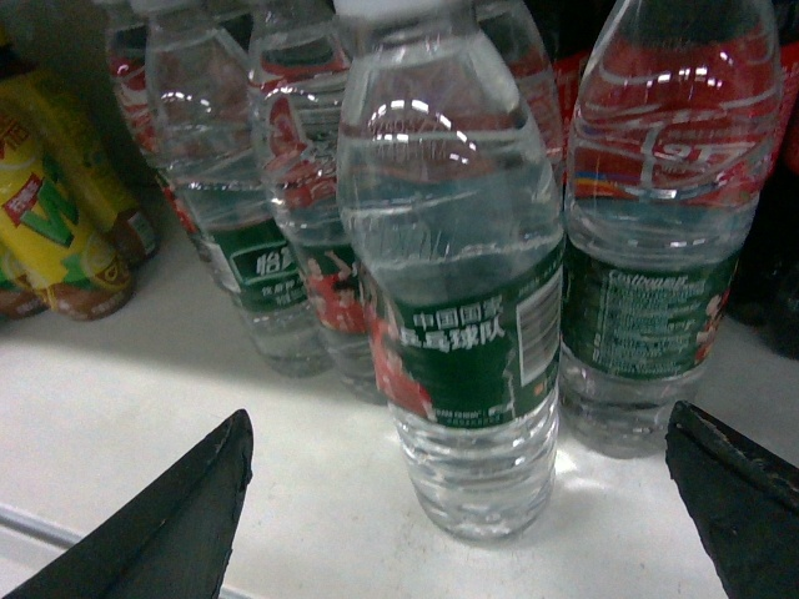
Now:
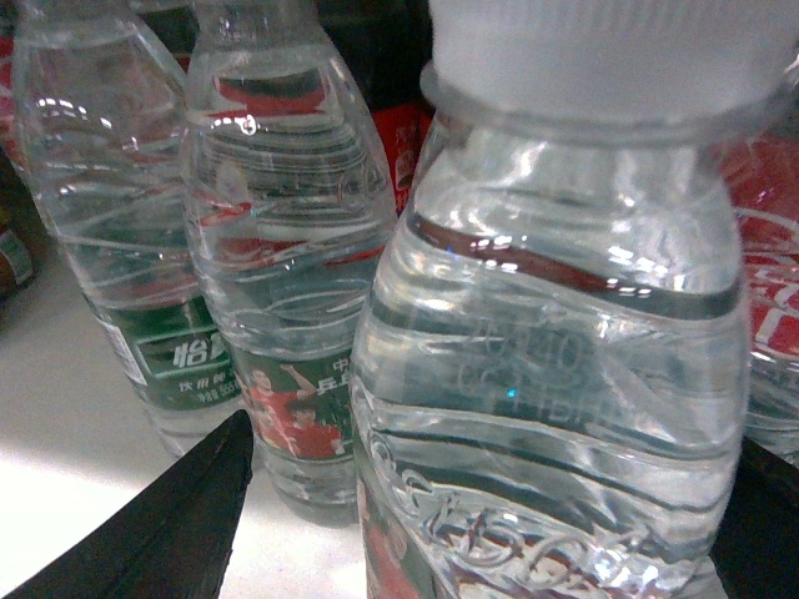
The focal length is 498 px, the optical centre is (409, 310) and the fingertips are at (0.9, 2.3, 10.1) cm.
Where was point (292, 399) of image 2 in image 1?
[336, 281]
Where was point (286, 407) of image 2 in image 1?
[333, 288]
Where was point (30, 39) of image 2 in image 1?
[154, 47]
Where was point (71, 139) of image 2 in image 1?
[183, 113]
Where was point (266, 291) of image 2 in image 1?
[309, 195]
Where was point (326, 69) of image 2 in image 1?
[332, 38]
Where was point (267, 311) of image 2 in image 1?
[310, 208]
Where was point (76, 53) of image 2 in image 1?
[181, 51]
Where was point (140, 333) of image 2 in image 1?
[233, 248]
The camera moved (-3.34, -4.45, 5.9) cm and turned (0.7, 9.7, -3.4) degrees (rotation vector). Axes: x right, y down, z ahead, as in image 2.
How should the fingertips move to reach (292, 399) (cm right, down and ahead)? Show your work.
Same point in image 1: (336, 281)
Lens distortion: small
Corrected for the turn = (336, 281) rotated by (-0.7, -9.7, 3.4) degrees = (249, 279)
Parallax in y = 279 - 399 = -120 px
Pixels from centre = 279 - 310 = -31 px
Depth = (focal length * move down - pixels from centre * move ahead) / parallax = (498 * (-4.45) - (-31) * 5.9) / (-120) = (-2216.1 - (-182.9)) / (-120) = -2033.2 / (-120) = 16.9 cm
Right of the camera = (x - centre x) * depth / focal length = (292 - 409) * 16.9 / 498 = -4.0 cm
Down from the camera = (y - centre y) * depth / focal length = (399 - 310) * 16.9 / 498 = 3.0 cm
Offset = (right, down, depth) - fingertips = (-4.0, 3.0, 16.9) - (0.9, 2.3, 10.1) = (-4.9, 0.7, 6.8) cm
Is that point where the fingertips would close? no
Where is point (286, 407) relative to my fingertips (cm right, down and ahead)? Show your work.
Same point in image 1: (333, 288)
Lens distortion: small
Corrected for the turn = (333, 288) rotated by (-0.7, -9.7, 3.4) degrees = (245, 286)
Parallax in y = 286 - 407 = -121 px
Pixels from centre = 286 - 310 = -24 px
Depth = (focal length * move down - pixels from centre * move ahead) / parallax = (498 * (-4.45) - (-24) * 5.9) / (-121) = (-2216.1 - (-141.6)) / (-121) = -2074.5 / (-121) = 17.1 cm
Right of the camera = (x - centre x) * depth / focal length = (286 - 409) * 17.1 / 498 = -4.2 cm
Down from the camera = (y - centre y) * depth / focal length = (407 - 310) * 17.1 / 498 = 3.3 cm
Offset = (right, down, depth) - fingertips = (-4.2, 3.3, 17.1) - (0.9, 2.3, 10.1) = (-5.1, 1.0, 7.0) cm
Is that point where the fingertips would close? no
